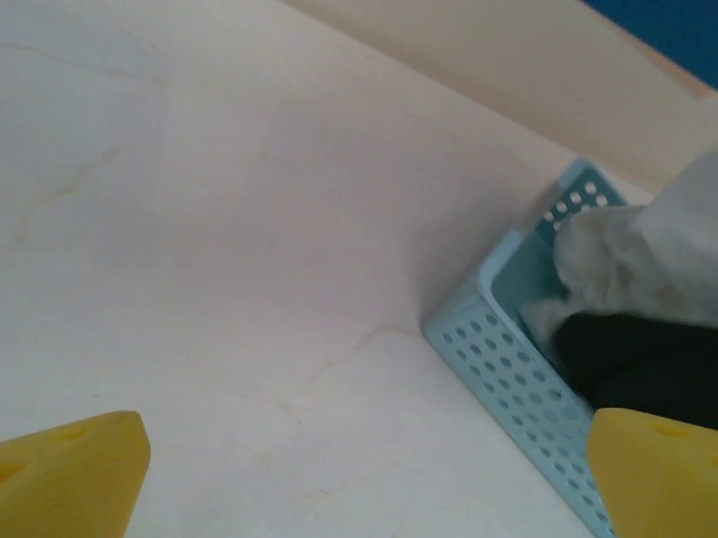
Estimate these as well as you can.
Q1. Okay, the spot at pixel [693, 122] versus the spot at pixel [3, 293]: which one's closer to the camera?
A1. the spot at pixel [3, 293]

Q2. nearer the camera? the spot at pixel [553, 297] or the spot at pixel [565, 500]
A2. the spot at pixel [565, 500]

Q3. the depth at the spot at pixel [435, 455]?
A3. 29.1 centimeters

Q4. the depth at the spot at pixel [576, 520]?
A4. 31.8 centimeters

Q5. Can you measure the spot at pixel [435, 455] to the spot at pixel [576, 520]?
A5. 12.6 centimeters

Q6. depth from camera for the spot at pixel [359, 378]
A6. 28.9 centimeters

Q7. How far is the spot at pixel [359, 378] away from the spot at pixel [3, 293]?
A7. 20.2 centimeters

